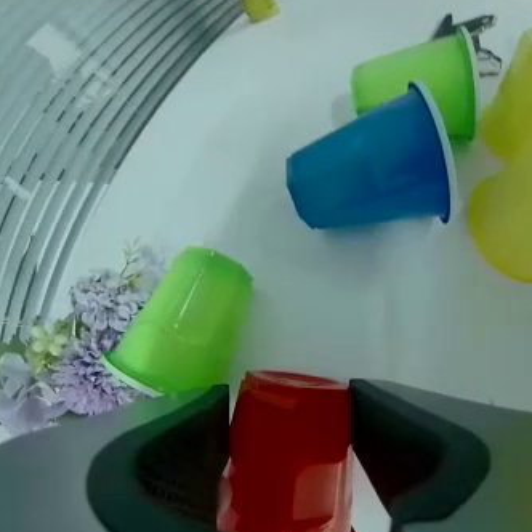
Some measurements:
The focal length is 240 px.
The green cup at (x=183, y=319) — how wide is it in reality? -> 0.053 meters
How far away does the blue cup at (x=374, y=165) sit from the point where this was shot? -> 0.096 meters
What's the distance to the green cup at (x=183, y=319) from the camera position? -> 0.108 meters
